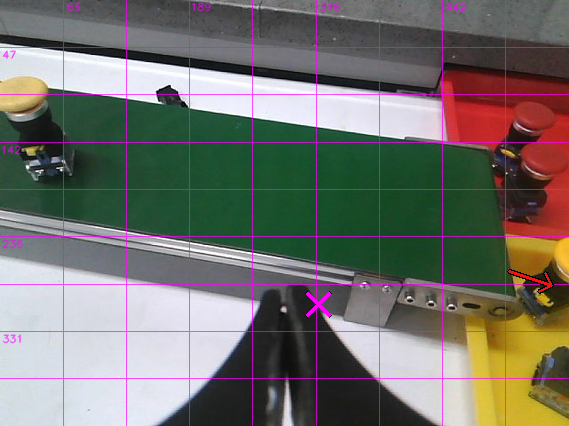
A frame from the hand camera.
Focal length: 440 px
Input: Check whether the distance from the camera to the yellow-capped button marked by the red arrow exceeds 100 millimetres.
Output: yes
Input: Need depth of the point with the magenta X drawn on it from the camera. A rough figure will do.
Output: Roughly 350 millimetres.
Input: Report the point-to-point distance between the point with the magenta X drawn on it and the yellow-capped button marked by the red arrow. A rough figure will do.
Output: Approximately 172 millimetres.
